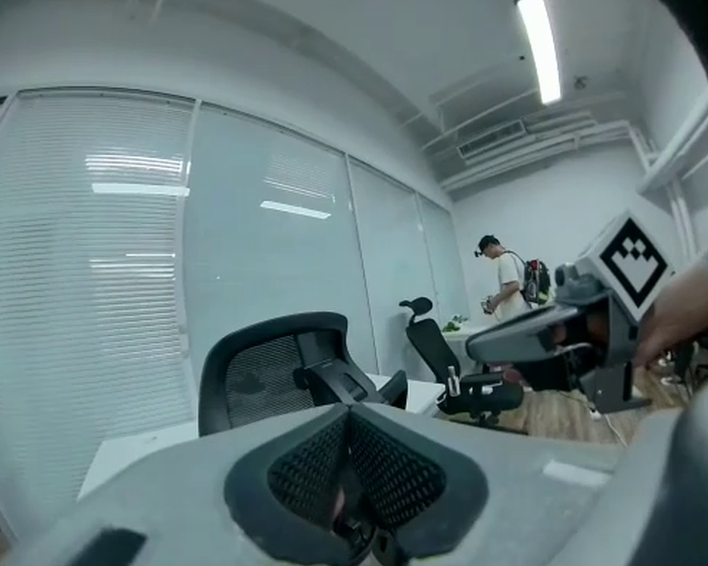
(1) Where along the depth axis is the point at (451,236), counting from the camera? A rough figure will do. Use a full sentence.
Solution: In camera coordinates, the point at (451,236) has a depth of 2.8 m.
(2) Give me the range from the camera to the point at (165,160). A rough figure will do. Use a full sentence.
Solution: In this image, the depth of the point at (165,160) is roughly 0.7 m.
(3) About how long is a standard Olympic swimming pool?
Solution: 50 metres
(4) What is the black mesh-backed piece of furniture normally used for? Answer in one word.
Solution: Sitting
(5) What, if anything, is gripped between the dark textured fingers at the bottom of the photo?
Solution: Nothing appears to be gripped between the fingers.
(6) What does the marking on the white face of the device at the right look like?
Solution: It is a black diamond with a white pixelated shape inside it.
